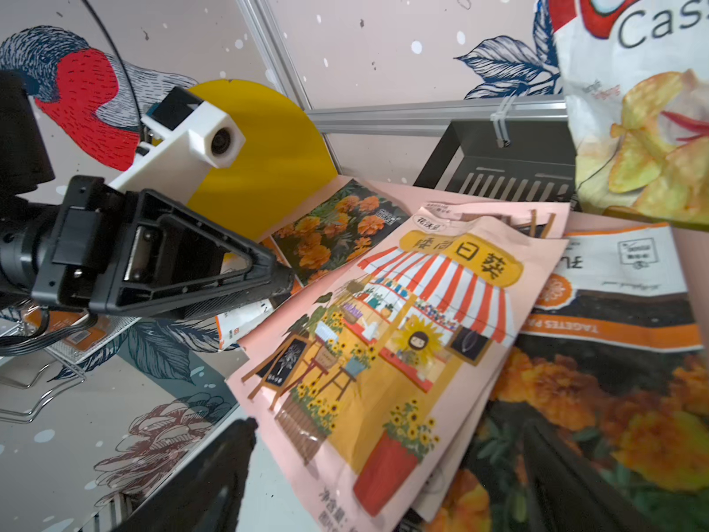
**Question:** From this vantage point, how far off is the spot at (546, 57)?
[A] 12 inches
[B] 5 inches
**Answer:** [A] 12 inches

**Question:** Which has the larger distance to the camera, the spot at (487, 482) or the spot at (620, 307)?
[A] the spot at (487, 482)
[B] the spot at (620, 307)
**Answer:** [B] the spot at (620, 307)

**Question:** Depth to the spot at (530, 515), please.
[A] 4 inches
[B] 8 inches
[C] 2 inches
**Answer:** [A] 4 inches

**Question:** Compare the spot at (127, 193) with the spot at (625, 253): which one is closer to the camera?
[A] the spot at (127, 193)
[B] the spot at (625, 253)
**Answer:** [B] the spot at (625, 253)

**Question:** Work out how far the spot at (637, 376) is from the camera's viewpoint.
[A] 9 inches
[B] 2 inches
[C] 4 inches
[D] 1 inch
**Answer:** [C] 4 inches

